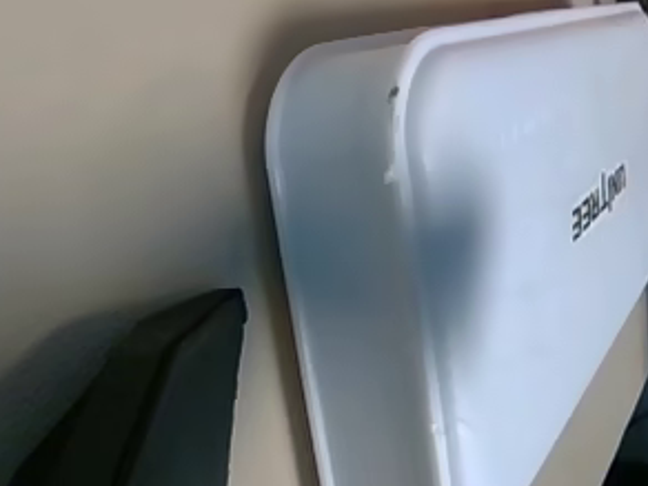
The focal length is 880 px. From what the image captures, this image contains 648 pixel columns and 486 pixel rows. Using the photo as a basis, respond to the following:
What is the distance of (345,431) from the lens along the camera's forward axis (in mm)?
142

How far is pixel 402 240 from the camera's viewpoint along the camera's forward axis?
0.126 meters

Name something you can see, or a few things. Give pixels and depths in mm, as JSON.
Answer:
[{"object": "case", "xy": [464, 274], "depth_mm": 138}]

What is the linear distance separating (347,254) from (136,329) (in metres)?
0.035

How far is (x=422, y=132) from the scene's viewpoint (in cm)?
12.4

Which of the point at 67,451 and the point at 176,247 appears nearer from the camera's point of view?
the point at 67,451

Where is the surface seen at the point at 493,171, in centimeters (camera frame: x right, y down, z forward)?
(2.9, -1.2, 14.8)

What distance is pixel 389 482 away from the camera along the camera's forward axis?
141 mm

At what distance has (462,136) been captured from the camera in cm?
13.5

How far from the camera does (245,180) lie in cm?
13.3

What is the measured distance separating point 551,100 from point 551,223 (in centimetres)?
2.5

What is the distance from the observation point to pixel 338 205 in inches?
5.09

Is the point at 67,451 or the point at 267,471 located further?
the point at 267,471

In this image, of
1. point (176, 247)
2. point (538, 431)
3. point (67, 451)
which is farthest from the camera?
point (538, 431)

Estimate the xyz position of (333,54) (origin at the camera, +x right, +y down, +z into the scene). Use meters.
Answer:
(0.002, -0.028, 0.133)

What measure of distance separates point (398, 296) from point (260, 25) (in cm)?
4.5

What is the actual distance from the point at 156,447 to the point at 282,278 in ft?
0.186

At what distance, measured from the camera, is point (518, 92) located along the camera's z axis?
0.158 meters
